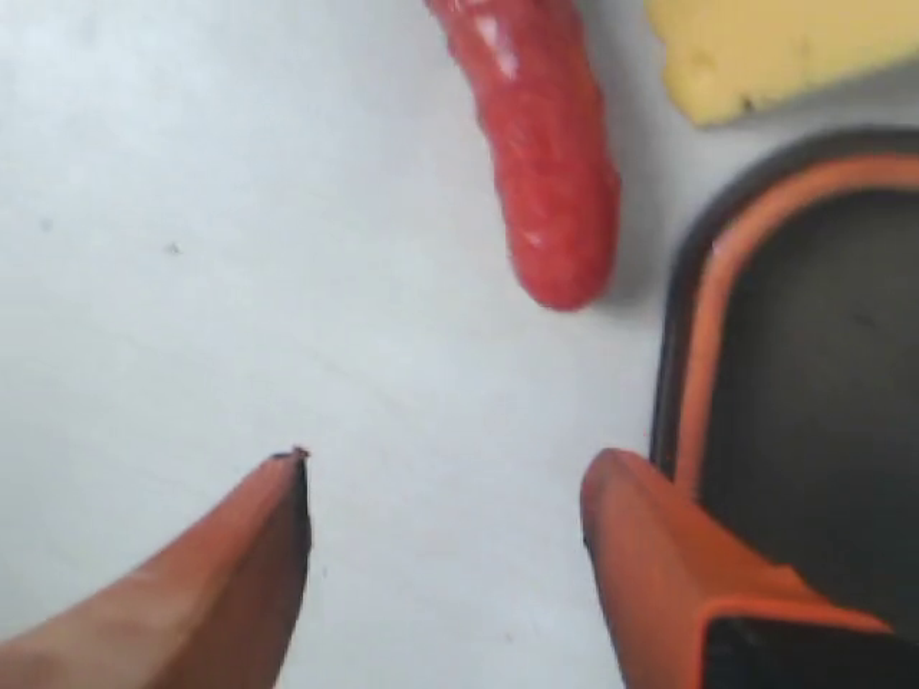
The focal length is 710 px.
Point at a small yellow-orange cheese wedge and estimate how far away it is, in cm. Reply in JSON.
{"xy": [761, 50], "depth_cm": 15.0}
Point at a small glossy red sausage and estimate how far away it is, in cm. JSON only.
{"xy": [540, 160], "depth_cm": 15.0}
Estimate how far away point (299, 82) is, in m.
0.19
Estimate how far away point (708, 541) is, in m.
0.09
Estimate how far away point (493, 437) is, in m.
0.20
